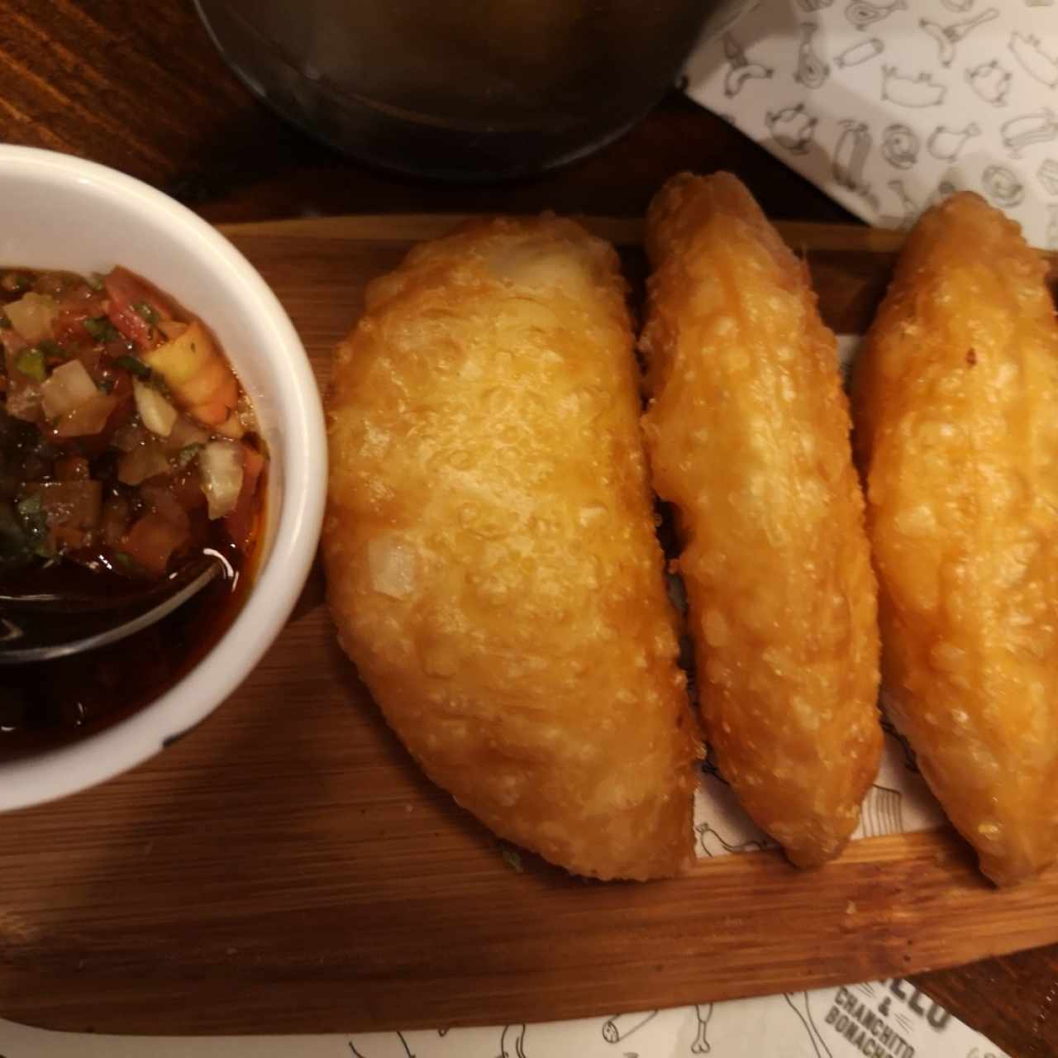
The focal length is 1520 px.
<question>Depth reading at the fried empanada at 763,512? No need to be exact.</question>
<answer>Approx. 27cm.</answer>
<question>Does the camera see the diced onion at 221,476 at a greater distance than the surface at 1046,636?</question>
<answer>No.</answer>
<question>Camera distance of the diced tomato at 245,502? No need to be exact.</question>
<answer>Approx. 25cm.</answer>
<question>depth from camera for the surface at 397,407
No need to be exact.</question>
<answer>Approx. 28cm.</answer>
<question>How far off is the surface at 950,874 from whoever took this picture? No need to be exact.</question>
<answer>Approx. 30cm.</answer>
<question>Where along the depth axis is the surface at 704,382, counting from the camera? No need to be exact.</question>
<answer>Approx. 28cm.</answer>
